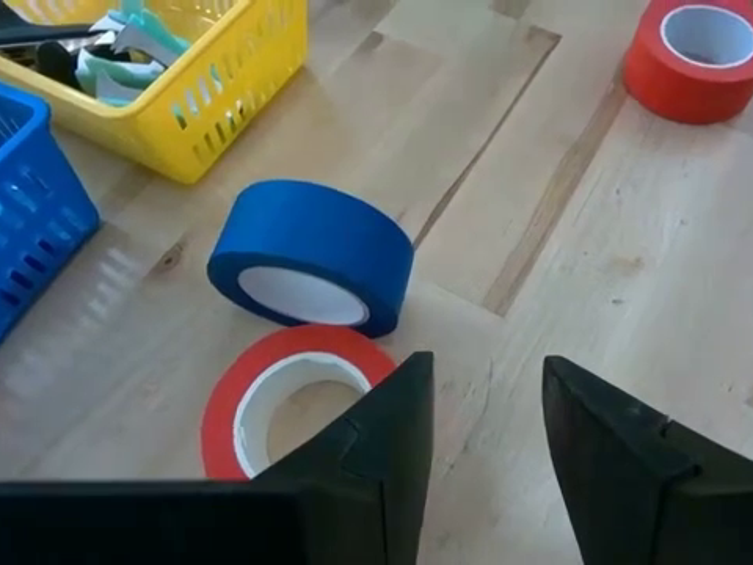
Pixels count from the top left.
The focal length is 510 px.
If one sentence says the red tape roll at (258, 385) is not left of centre and another says the red tape roll at (258, 385) is not right of centre, which sentence is wrong, the first or the second?

the first

Moving your eyes downward from the top of the picture, which do you hit first: the red tape roll at (258, 385) or the blue tape roll at (309, 264)?

the blue tape roll

To back away from the red tape roll at (258, 385), should the gripper move toward the right or left side of the image?

right

